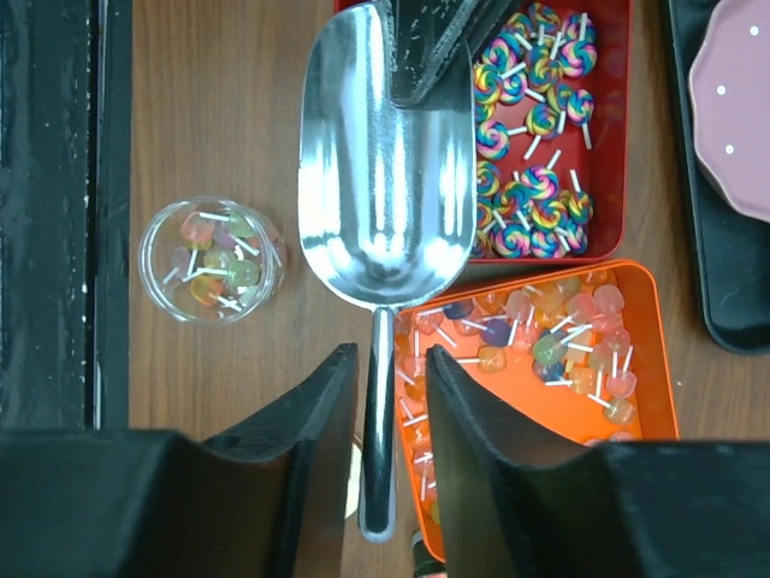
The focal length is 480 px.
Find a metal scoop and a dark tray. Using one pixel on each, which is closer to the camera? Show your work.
Metal scoop: pixel (386, 171), depth ≈ 15.8 cm
Dark tray: pixel (730, 241), depth ≈ 35.8 cm
Depths: 15.8 < 35.8
Answer: metal scoop
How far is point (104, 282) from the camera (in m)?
0.359
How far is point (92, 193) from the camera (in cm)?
35.1
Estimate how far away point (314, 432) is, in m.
0.080
